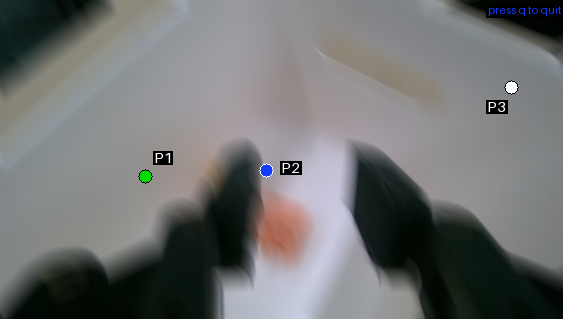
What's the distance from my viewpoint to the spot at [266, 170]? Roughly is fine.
About 25 centimetres
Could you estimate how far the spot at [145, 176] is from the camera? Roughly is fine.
About 17 centimetres
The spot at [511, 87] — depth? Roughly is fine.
About 14 centimetres
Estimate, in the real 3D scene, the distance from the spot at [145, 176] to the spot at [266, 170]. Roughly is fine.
About 11 centimetres
